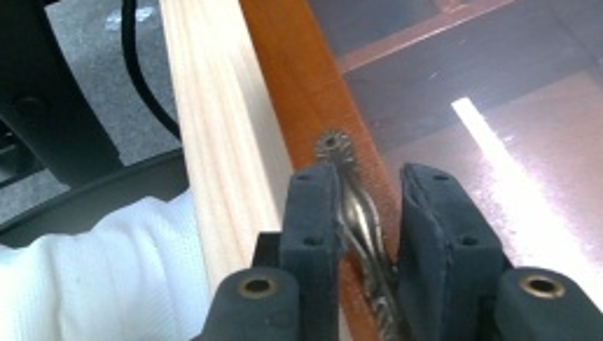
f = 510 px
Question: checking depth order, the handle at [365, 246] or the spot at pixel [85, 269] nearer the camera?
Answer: the handle at [365, 246]

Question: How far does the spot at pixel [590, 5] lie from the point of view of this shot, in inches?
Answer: about 6.9 in

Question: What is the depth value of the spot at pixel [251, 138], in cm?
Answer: about 23.1 cm

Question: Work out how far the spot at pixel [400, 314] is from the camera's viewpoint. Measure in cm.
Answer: about 9.3 cm

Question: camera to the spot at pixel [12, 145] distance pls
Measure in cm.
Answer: about 134.1 cm

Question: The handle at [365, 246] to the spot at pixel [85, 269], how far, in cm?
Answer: about 24.9 cm

